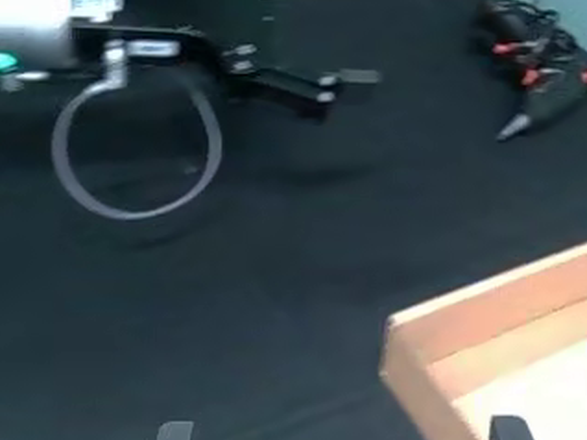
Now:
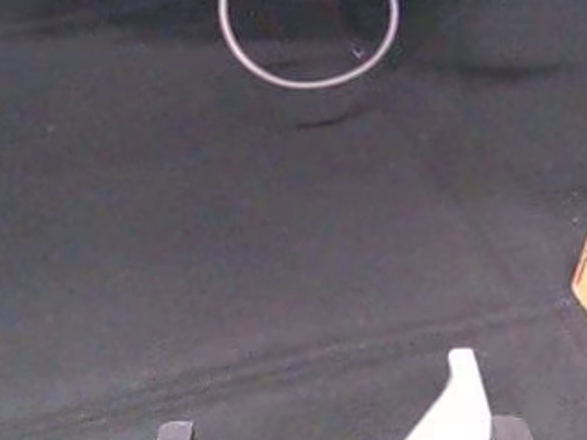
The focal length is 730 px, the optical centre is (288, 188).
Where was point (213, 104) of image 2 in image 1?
[56, 230]
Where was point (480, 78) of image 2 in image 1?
[297, 184]
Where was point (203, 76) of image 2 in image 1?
[45, 203]
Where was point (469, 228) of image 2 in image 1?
[293, 328]
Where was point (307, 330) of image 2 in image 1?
out of view
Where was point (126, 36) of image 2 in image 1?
out of view
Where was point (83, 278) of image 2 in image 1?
out of view
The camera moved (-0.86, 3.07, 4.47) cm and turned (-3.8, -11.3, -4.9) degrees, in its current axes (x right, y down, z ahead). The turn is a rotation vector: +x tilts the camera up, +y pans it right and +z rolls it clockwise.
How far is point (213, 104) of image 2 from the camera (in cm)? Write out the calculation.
Match in image 1: (56, 230)
Lens distortion: small
Corrected for the turn = (56, 230) rotated by (3.8, 11.3, 4.9) degrees = (206, 168)
Disparity in y = 168 - 104 = 64 px
Pixels from centre = 168 - 188 = -20 px
Depth = (focal length * move down - pixels from centre * move ahead) / disparity = (730 * 3.07 - (-20) * 4.47) / 64 = (2241.1 - (-89.4)) / 64 = 2330.5 / 64 = 36.4 cm
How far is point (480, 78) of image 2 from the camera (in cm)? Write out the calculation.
Match in image 1: (297, 184)
Lens distortion: small
Corrected for the turn = (297, 184) rotated by (3.8, 11.3, 4.9) degrees = (446, 142)
Disparity in y = 142 - 78 = 64 px
Pixels from centre = 142 - 188 = -46 px
Depth = (focal length * move down - pixels from centre * move ahead) / disparity = (730 * 3.07 - (-46) * 4.47) / 64 = (2241.1 - (-205.62)) / 64 = 2446.72 / 64 = 38.2 cm
